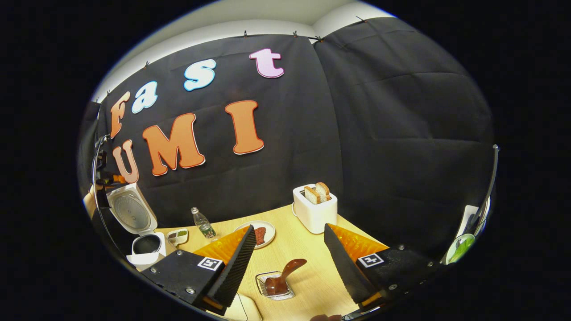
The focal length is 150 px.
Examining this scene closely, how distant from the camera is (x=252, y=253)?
1.382 ft

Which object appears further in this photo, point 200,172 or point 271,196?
point 271,196

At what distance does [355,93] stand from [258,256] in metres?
0.98

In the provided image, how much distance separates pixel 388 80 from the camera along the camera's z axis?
17.20 inches

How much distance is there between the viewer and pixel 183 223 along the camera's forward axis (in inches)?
25.26

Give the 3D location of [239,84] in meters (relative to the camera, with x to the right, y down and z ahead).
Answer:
(-0.253, -0.475, 0.614)

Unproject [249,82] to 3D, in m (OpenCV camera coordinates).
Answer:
(-0.204, -0.491, 0.628)

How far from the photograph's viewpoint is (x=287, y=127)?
0.75 m

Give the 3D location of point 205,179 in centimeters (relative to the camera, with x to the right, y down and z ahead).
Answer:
(-42.6, 9.0, 65.8)

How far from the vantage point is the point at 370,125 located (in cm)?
62.8

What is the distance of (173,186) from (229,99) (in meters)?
0.61

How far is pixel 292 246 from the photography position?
439 millimetres

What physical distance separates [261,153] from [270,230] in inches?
17.12

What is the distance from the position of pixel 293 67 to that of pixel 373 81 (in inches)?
18.64

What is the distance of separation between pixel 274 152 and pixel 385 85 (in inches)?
28.17

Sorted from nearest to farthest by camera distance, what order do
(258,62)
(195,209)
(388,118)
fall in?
(195,209)
(388,118)
(258,62)

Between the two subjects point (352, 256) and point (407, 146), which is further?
point (407, 146)

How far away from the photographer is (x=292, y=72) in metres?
0.69

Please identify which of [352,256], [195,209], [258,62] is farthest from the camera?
[258,62]

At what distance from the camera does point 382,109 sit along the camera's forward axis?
53.6 cm

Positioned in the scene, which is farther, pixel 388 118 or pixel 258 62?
pixel 258 62

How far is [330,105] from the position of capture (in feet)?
2.63

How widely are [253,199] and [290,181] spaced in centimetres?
24.8
